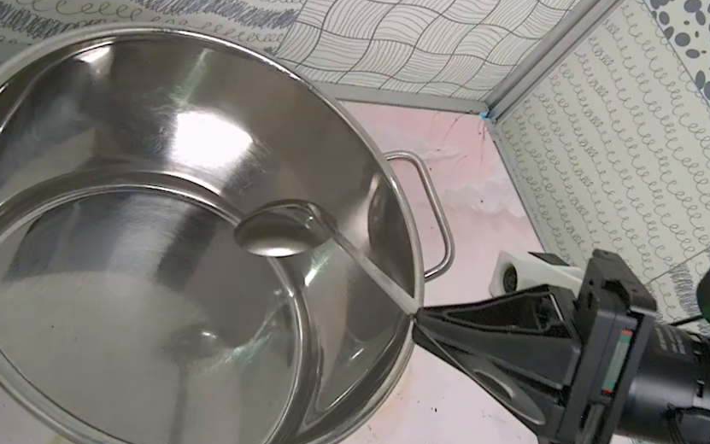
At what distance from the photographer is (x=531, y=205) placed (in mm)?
880

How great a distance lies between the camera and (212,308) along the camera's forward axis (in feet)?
1.64

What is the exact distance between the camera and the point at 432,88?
32.18 inches

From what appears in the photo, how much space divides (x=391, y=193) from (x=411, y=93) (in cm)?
41.9

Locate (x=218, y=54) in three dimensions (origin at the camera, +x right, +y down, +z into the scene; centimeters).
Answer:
(-9.1, -11.0, 41.6)

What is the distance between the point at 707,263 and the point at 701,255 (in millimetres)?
11

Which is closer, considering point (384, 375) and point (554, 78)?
point (384, 375)

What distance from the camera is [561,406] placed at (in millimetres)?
258

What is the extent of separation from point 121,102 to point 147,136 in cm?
4.6

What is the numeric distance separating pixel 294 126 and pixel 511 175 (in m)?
0.48

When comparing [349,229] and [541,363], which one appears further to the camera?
[349,229]

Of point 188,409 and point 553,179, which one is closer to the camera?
point 188,409

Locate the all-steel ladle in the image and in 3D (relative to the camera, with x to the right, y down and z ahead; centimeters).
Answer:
(280,236), at (-5.0, 0.9, 43.8)

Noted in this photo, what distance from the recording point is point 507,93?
877mm

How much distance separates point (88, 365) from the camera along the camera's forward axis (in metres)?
0.44

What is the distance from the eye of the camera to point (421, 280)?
0.40 meters

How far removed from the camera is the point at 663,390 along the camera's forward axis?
0.26 meters

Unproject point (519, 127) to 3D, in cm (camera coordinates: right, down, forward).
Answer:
(26.9, -14.4, 89.4)
